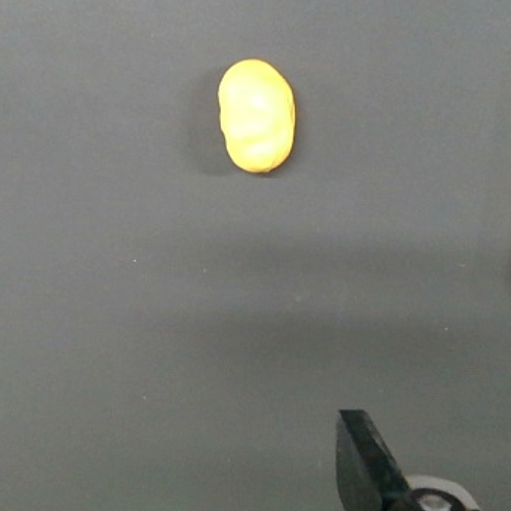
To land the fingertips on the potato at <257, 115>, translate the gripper 53 mm right, 126 mm up and 319 mm forward.
